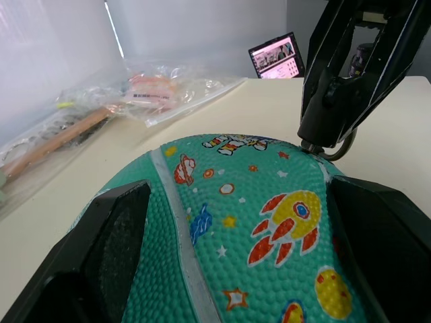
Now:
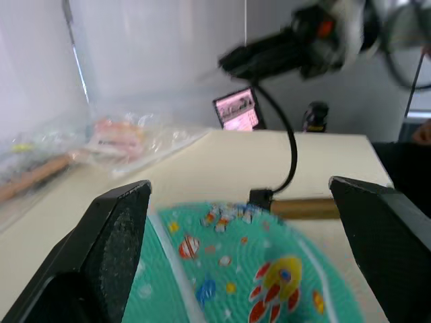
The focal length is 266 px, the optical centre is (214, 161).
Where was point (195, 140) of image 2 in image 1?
[229, 89]
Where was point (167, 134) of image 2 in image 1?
[200, 84]
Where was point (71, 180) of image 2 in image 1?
[110, 132]
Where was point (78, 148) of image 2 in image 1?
[115, 102]
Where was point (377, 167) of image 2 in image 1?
out of view
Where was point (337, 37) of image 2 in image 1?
out of view
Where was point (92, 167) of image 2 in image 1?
[129, 119]
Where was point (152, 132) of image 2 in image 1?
[185, 84]
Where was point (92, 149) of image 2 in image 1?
[128, 102]
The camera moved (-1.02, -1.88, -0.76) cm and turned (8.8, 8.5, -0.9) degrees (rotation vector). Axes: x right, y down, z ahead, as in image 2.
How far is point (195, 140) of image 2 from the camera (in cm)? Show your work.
Same point in image 1: (229, 89)
Lens distortion: small
Without the rotation = (229, 89) rotated by (-8.8, -8.5, 0.9) degrees = (190, 131)
Shift in y = 131 - 140 = -9 px, too small to triangulate
Depth: about 61.2 cm
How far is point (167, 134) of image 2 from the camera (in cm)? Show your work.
Same point in image 1: (200, 84)
Lens distortion: small
Without the rotation = (200, 84) rotated by (-8.8, -8.5, 0.9) degrees = (162, 125)
Shift in y = 125 - 134 = -9 px, too small to triangulate
Depth: about 61.6 cm
